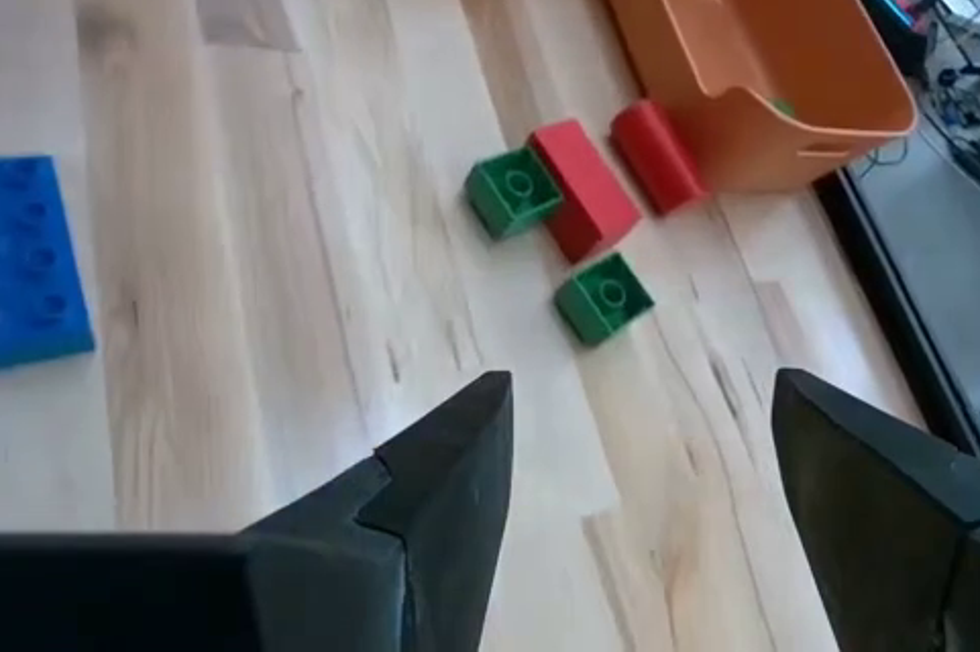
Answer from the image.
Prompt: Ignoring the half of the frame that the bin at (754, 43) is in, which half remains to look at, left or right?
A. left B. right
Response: A

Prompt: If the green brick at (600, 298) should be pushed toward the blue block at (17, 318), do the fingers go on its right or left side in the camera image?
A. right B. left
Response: A

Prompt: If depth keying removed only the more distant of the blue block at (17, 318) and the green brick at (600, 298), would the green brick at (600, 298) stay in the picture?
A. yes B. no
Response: B

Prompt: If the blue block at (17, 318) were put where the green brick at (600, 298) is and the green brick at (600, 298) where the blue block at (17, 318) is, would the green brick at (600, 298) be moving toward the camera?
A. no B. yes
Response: B

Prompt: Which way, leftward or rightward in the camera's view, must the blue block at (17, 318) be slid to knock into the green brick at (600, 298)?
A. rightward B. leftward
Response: A

